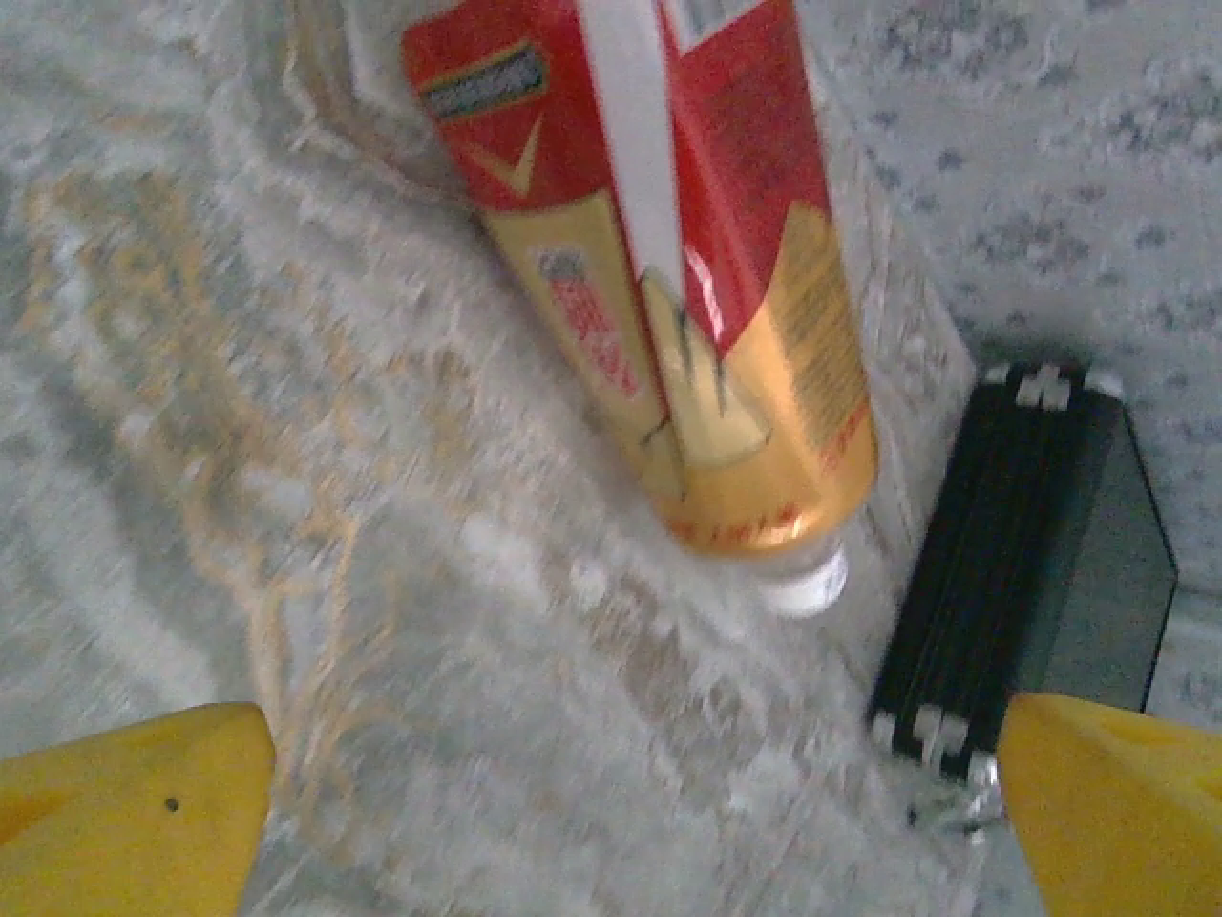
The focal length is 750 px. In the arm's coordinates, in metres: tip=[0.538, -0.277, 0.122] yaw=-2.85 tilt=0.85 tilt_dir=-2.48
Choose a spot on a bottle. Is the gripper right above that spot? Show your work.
Bottle: pixel (707, 287)
Going straight down, the gripper lands at: (302, 574)
Gap right in the image ≈ 0.056 m
Gap up in the image ≈ 0.057 m
Image right, in the arm's axes = (cos(yaw), sin(yaw)) = (cos(-2.85), sin(-2.85)) = (-0.958, -0.287)
Image up, in the arm's axes = (-sin(yaw), cos(yaw)) = (0.287, -0.958)
Move = gap right · image right + gap up · image up = 0.056 · (-0.958, -0.287) + 0.057 · (0.287, -0.958) = (-0.037, -0.071) m
Goal = tip + move = (0.538, -0.277) + (-0.037, -0.071) = (0.501, -0.348) m
Length of the move = √((-0.037)² + (-0.071)²) = 0.080 m
Lined up (within 0.02 m)? 0.080 ≥ 0.02, so no
